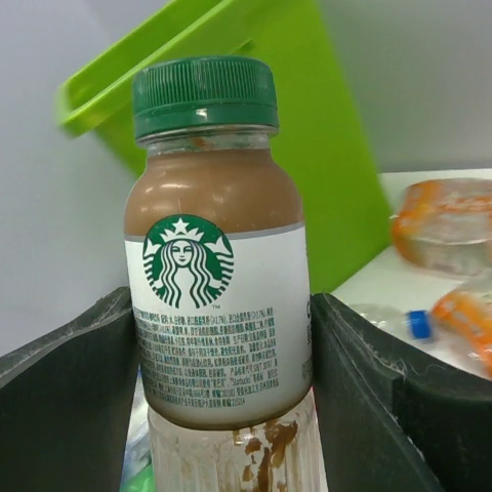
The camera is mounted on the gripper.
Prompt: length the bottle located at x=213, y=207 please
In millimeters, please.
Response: around 82 millimetres

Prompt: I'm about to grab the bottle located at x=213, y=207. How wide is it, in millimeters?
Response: 43 millimetres, roughly.

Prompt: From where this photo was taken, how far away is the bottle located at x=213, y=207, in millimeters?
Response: Somewhere near 95 millimetres.

